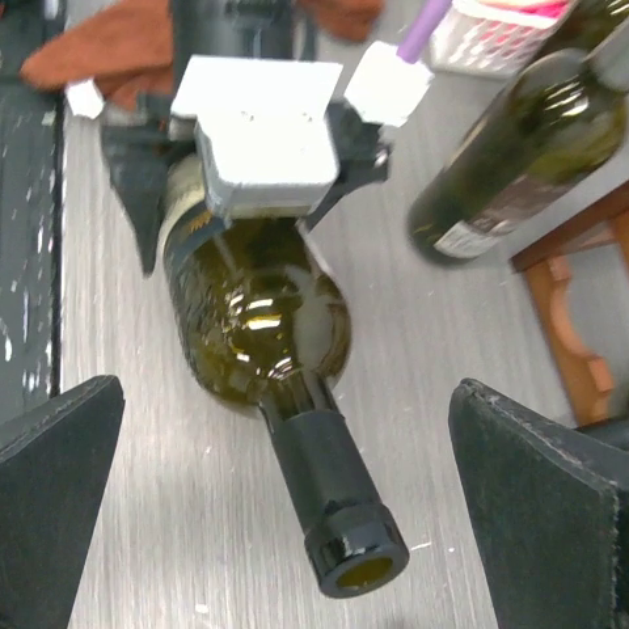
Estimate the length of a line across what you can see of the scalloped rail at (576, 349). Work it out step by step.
Actual span ≈ 13.8 cm
Endpoints: (544, 261), (602, 420)
Span in pixels = √((602 − 544)² + (420 − 261)²) = 169 px
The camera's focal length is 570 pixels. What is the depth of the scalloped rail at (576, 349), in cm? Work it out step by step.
Distance = focal length × actual span ÷ span in pixels = 570 × 13.8 ÷ 169 = 46.5 cm
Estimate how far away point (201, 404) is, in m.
0.44
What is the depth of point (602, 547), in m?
0.08
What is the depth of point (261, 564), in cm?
41.5
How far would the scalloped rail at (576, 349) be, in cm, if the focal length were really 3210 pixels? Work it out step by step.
Distance = focal length × actual span ÷ span in pixels = 3210 × 13.8 ÷ 169 = 262.1 cm
